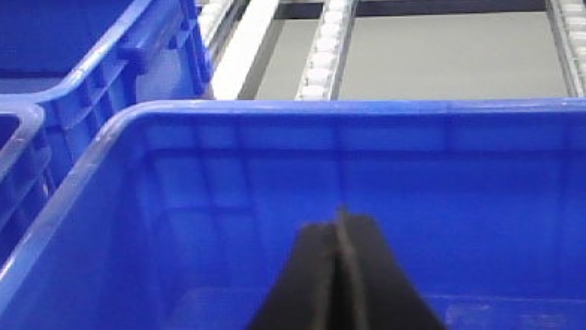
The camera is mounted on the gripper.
**Question:** Estimate the left/right move needed to align the gripper with the box at [447, 138]. [inches] Roughly is fine.
**Answer:** Just about 3 inches to the right.

